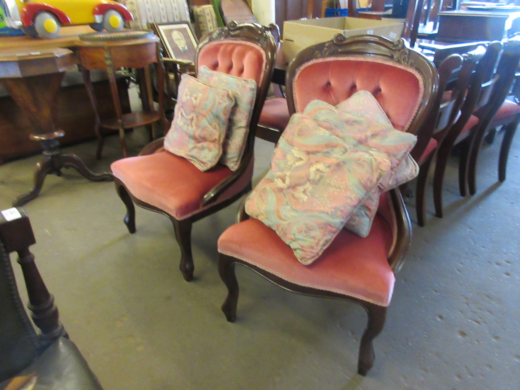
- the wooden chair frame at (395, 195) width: 0.49 m
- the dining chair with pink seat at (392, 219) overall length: 1.02 m
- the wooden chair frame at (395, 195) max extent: 1.03 m
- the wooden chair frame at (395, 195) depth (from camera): 1.35 m
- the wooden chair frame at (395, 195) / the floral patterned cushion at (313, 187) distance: 0.29 m
